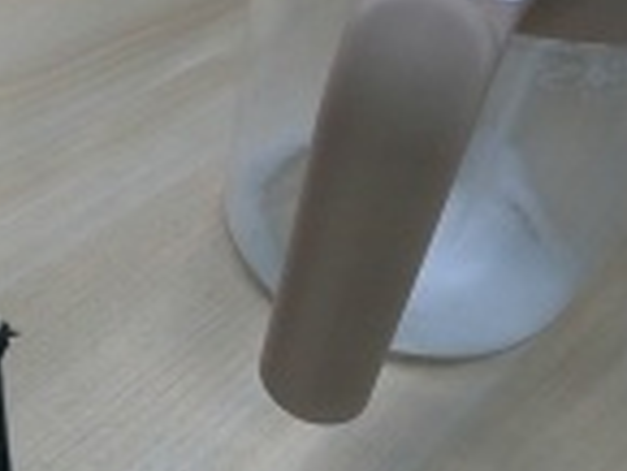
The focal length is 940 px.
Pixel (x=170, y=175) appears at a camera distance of 20.9 centimeters.
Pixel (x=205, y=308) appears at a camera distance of 18.4 centimeters.
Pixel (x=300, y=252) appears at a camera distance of 12.2 centimeters.
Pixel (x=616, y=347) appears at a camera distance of 19.6 centimeters.
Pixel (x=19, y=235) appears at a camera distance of 18.9 centimeters.
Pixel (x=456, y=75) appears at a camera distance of 10.4 centimeters.
